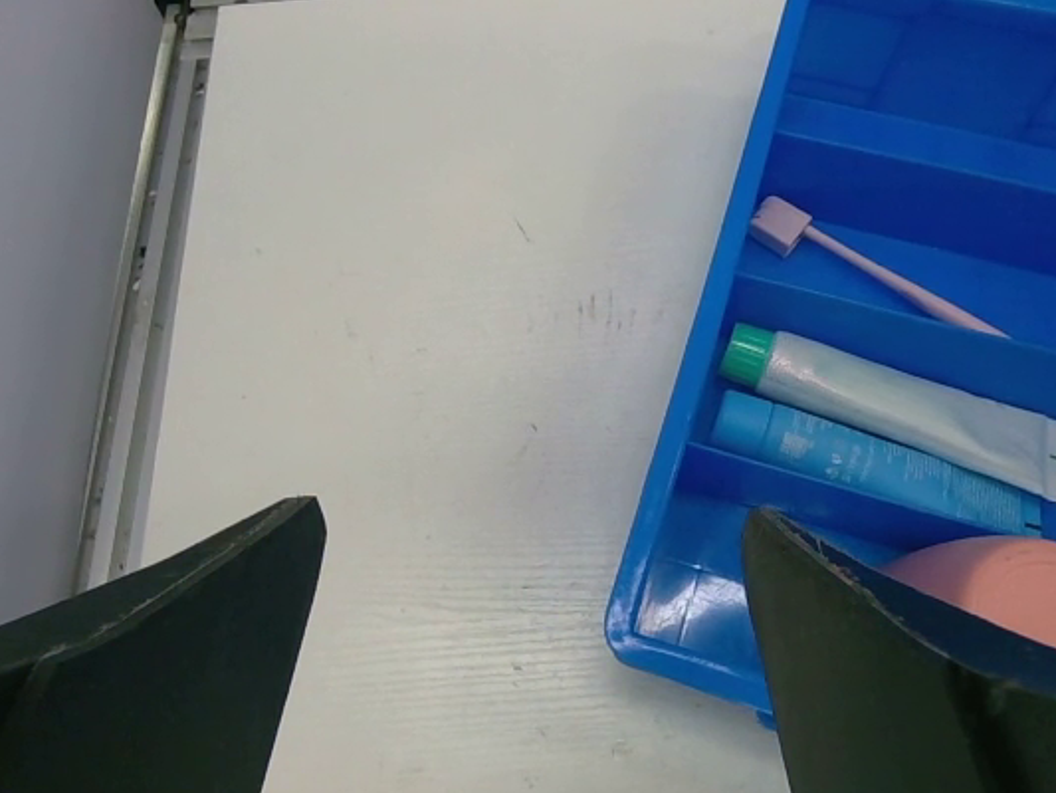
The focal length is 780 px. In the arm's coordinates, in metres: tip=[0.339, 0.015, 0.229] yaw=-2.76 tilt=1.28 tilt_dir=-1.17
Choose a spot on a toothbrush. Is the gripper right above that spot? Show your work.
Toothbrush: pixel (781, 225)
Going straight down, the gripper lands at: (572, 656)
Gap right in the picture ≈ 0.107 m
Gap up in the picture ≈ 0.209 m
Picture right, in the arm's axes = (cos(yaw), sin(yaw)) = (cos(-2.76), sin(-2.76)) = (-0.928, -0.372)
Picture up, in the arm's axes = (-sin(yaw), cos(yaw)) = (0.372, -0.928)
Move = gap right × picture right + gap up × picture up = 0.107 × (-0.928, -0.372) + 0.209 × (0.372, -0.928) = (-0.022, -0.234) m
Target = tip + move = (0.339, 0.015) + (-0.022, -0.234) = (0.317, -0.219) m
Distance to move = √((-0.022)² + (-0.234)²) = 0.235 m
Lined up (within 0.02 m)? 0.235 ≥ 0.02, so no
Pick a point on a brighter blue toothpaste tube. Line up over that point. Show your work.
Brighter blue toothpaste tube: pixel (781, 435)
Going straight down, the gripper lands at: (572, 656)
Gap right in the picture ≈ 0.094 m
Gap up in the picture ≈ 0.091 m
Picture right, in the arm's axes = (cos(yaw), sin(yaw)) = (cos(-2.76), sin(-2.76)) = (-0.928, -0.372)
Picture up, in the arm's axes = (-sin(yaw), cos(yaw)) = (0.372, -0.928)
Move = gap right × picture right + gap up × picture up = 0.094 × (-0.928, -0.372) + 0.091 × (0.372, -0.928) = (-0.053, -0.119) m
Target = tip + move = (0.339, 0.015) + (-0.053, -0.119) = (0.286, -0.104) m
Distance to move = √((-0.053)² + (-0.119)²) = 0.130 m
Lined up before moving (within 0.02 m)? 0.130 ≥ 0.02, so no
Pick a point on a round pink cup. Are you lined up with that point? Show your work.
Round pink cup: pixel (1037, 587)
Going straight down, the gripper lands at: (572, 656)
Gap right in the picture ≈ 0.150 m
Gap up in the picture ≈ 0.008 m
Picture right, in the arm's axes = (cos(yaw), sin(yaw)) = (cos(-2.76), sin(-2.76)) = (-0.928, -0.372)
Picture up, in the arm's axes = (-sin(yaw), cos(yaw)) = (0.372, -0.928)
Move = gap right × picture right + gap up × picture up = 0.150 × (-0.928, -0.372) + 0.008 × (0.372, -0.928) = (-0.136, -0.063) m
Target = tip + move = (0.339, 0.015) + (-0.136, -0.063) = (0.203, -0.048) m
Distance to move = √((-0.136)² + (-0.063)²) = 0.150 m
Lined up (within 0.02 m)? 0.150 ≥ 0.02, so no
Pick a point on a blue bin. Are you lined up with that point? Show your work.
Blue bin: pixel (983, 135)
Going straight down, the gripper lands at: (572, 656)
Gap right in the picture ≈ 0.224 m
Gap up in the picture ≈ 0.272 m
Picture right, in the arm's axes = (cos(yaw), sin(yaw)) = (cos(-2.76), sin(-2.76)) = (-0.928, -0.372)
Picture up, in the arm's axes = (-sin(yaw), cos(yaw)) = (0.372, -0.928)
Move = gap right × picture right + gap up × picture up = 0.224 × (-0.928, -0.372) + 0.272 × (0.372, -0.928) = (-0.107, -0.336) m
Target = tip + move = (0.339, 0.015) + (-0.107, -0.336) = (0.232, -0.321) m
Distance to move = √((-0.107)² + (-0.336)²) = 0.353 m
Lined up (within 0.02 m)? 0.353 ≥ 0.02, so no
